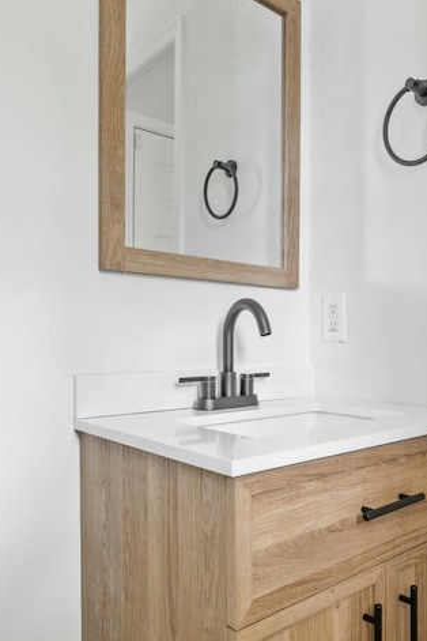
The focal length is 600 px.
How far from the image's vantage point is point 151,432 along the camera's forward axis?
102 cm

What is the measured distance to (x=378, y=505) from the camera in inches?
38.4

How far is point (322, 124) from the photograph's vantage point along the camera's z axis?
160 cm

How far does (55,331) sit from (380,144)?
0.87 m

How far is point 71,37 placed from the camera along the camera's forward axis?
47.8 inches

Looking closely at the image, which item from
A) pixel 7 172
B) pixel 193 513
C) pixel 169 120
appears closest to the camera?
pixel 193 513

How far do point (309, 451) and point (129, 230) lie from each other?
0.65 m

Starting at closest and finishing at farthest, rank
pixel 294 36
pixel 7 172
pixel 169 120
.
pixel 7 172
pixel 169 120
pixel 294 36

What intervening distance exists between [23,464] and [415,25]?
49.6 inches

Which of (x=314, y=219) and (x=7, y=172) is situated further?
(x=314, y=219)

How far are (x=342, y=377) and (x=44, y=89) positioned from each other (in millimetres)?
935

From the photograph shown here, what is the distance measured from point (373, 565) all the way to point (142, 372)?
0.60m

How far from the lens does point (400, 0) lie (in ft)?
4.54

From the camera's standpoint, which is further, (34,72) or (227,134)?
(227,134)

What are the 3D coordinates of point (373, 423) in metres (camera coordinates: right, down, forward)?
(0.29, 0.19, 1.05)

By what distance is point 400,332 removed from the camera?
137cm

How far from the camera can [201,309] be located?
140 centimetres

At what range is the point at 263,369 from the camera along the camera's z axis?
1.52 m

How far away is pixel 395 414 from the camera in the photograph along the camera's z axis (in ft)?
3.93

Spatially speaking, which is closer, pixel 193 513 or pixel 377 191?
pixel 193 513

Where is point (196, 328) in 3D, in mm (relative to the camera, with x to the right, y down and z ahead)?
(-33, 19, 1393)

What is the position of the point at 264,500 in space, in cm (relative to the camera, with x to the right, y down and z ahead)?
(7, 25, 81)

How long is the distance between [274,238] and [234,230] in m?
0.14
